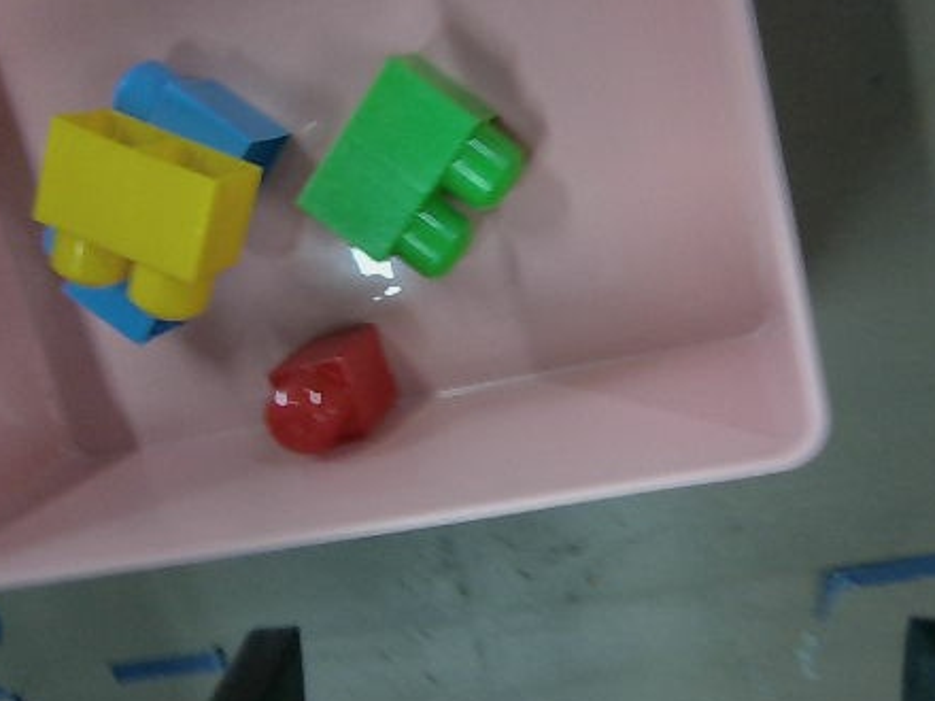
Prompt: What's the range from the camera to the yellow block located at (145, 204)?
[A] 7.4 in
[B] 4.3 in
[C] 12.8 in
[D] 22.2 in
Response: [C]

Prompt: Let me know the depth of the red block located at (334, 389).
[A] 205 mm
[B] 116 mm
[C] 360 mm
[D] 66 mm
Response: [C]

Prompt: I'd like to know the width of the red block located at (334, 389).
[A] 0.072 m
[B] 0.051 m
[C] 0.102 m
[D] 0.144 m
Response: [B]

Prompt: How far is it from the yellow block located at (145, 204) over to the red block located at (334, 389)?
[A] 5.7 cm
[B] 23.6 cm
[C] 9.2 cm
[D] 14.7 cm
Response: [C]

